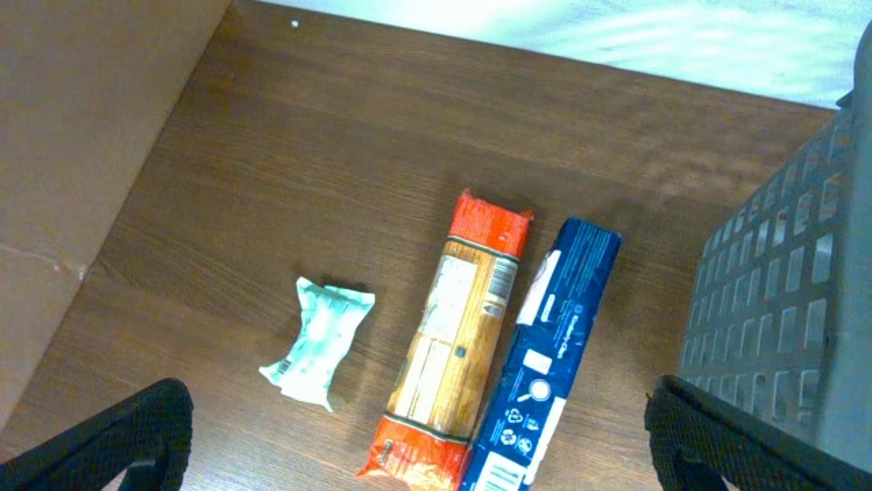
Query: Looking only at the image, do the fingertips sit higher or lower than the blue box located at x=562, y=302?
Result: In the image, the fingertips appear lower than the blue box located at x=562, y=302.
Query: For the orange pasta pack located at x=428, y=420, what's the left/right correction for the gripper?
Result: About 0.8 centimeters left, I think.
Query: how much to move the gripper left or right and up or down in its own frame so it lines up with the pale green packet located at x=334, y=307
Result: The sideways and vertical offset from the gripper's axis to the pale green packet located at x=334, y=307 is 10.4 centimeters left and 18.2 centimeters down.
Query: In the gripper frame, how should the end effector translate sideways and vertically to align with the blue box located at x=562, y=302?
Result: The in-plane displacement from the gripper axis to the blue box located at x=562, y=302 amounts to 11.0 centimeters right and 14.4 centimeters down.
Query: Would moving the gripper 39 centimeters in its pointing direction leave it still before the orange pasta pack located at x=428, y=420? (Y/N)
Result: N
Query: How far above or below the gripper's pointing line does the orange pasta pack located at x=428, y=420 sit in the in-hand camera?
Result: The orange pasta pack located at x=428, y=420 is 25.1 centimeters down.
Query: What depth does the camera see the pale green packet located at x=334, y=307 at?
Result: Looks like 45.0 centimeters.
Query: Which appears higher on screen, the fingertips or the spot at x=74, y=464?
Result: In the picture, the fingertips appear higher than the spot at x=74, y=464.
